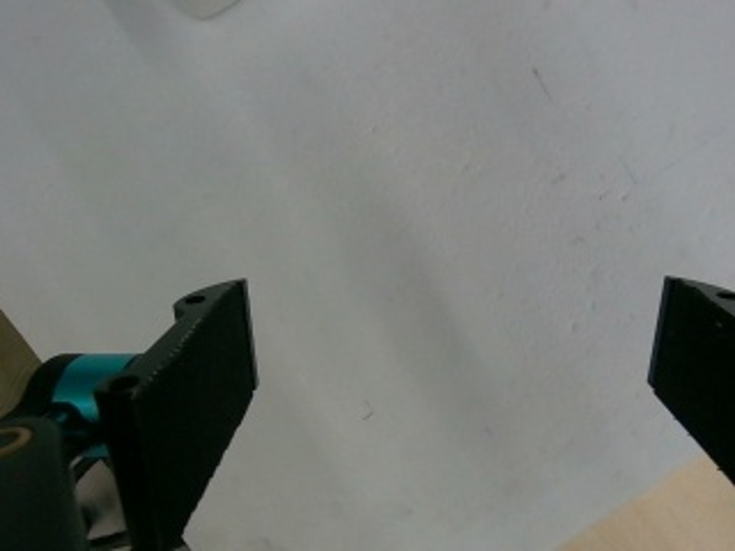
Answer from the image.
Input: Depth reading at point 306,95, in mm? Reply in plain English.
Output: The depth is 204mm.
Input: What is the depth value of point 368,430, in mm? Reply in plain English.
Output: Looks like 218mm.
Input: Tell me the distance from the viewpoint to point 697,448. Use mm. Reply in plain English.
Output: I'd estimate 216mm.
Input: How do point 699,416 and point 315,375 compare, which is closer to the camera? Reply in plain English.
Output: Point 699,416 is nearer the lens.
